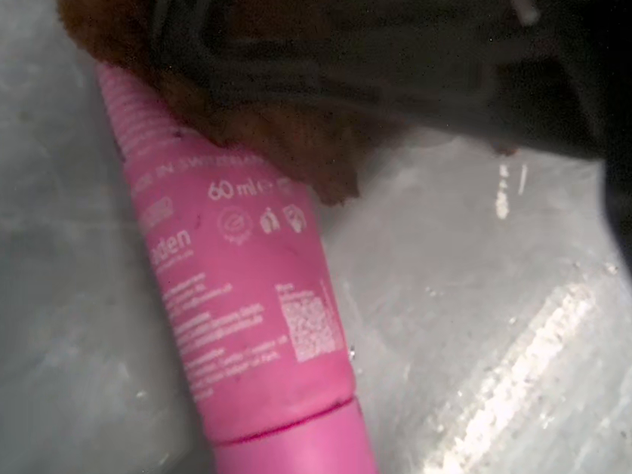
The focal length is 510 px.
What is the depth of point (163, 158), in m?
0.095
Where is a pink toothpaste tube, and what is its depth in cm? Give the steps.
Pixel: (245, 277)
Opposite edges: (172, 333), (332, 287)
Apparent span = sqrt((332 - 172)^2 + (333 - 287)^2) = 166 px
Physical span ≈ 3.2 cm
Depth = focal length * physical span / apparent span = 510 * 3.2 / 166 = 9.8 cm
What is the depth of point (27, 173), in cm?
11.2
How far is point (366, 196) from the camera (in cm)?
11.9
